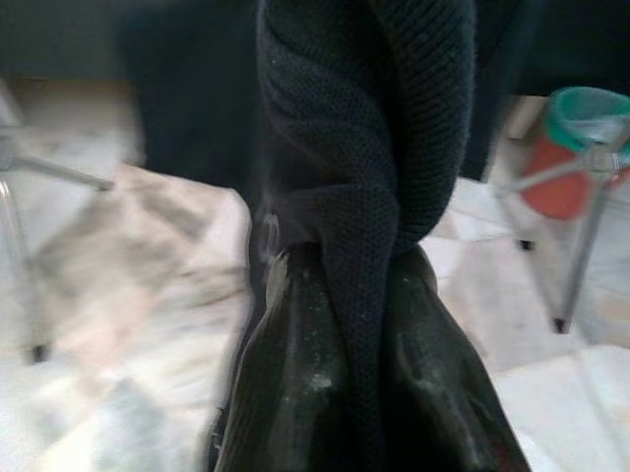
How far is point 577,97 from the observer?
974 mm

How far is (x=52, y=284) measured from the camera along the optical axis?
79.4 cm

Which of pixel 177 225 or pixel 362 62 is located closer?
pixel 362 62

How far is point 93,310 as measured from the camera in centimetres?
77.5

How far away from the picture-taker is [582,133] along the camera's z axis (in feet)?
2.792

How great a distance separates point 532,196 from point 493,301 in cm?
33.3

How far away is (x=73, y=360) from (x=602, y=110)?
128.8 cm

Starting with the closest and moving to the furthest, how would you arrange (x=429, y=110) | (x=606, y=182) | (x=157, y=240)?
(x=429, y=110)
(x=606, y=182)
(x=157, y=240)

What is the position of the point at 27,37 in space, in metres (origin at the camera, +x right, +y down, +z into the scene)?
(-0.601, -0.404, 0.813)

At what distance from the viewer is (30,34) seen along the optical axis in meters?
0.808

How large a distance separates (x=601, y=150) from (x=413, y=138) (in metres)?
0.862

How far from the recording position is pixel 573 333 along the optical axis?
0.853 m

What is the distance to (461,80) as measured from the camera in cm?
5.9

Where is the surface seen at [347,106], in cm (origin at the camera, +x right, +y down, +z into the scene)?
(0.5, -2.1, 6.5)

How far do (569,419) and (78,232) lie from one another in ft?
3.519

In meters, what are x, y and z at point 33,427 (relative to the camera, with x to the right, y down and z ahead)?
(-0.467, 0.315, 0.647)

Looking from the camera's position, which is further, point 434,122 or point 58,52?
point 58,52

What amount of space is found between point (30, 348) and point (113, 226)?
0.295 meters

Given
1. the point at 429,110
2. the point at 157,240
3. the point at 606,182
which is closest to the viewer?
the point at 429,110

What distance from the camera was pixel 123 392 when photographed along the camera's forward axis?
697 millimetres

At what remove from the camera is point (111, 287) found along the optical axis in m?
0.804

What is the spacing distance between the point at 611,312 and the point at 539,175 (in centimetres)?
34.8
